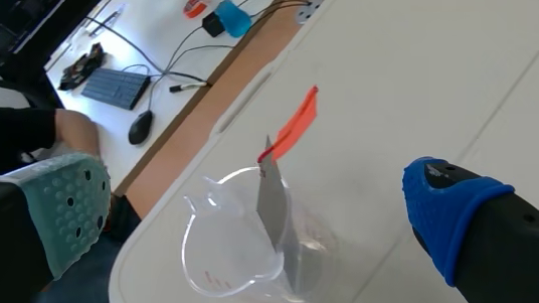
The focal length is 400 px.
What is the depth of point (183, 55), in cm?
111.3
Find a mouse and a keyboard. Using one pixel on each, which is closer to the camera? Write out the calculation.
Mouse: pixel (141, 127), depth ≈ 100.9 cm
Keyboard: pixel (117, 88), depth ≈ 123.4 cm
Depths: 100.9 < 123.4
Answer: mouse
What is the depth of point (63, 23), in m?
1.212
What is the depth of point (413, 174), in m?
0.111
